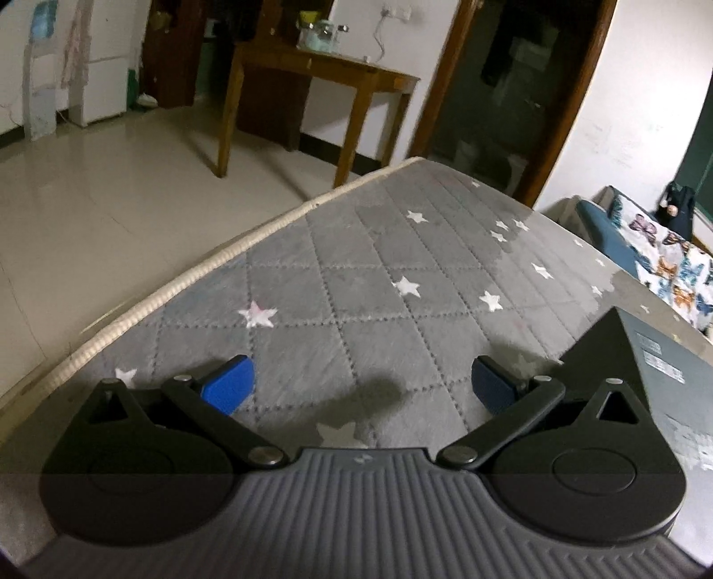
Q: Tell me the distance from the camera to the tiled floor at (89, 187). Measure in metres. Digits only.
A: 1.32
Q: In this photo, does the spot at (369, 321) lie less than 0.3 m from the point the shot was taken from? Yes or no?
A: yes
Q: Depth to the dark doorway at (508, 89), please. Measure in metres. Digits only.
A: 2.88
Q: What depth would a depth sensor at the camera report for the grey star-patterned table cover at (379, 276)? Measure in metres. Digits only.
A: 0.24
Q: the depth at the wooden side table at (334, 70)? Measure in metres. Digits only.
A: 1.19
Q: Compute the depth of the dark grey box at (642, 356) in camera coordinates. Measure in metres. Digits only.
A: 0.13
Q: between the spot at (230, 176) and the spot at (151, 334) which is further from camera
A: spot at (230, 176)
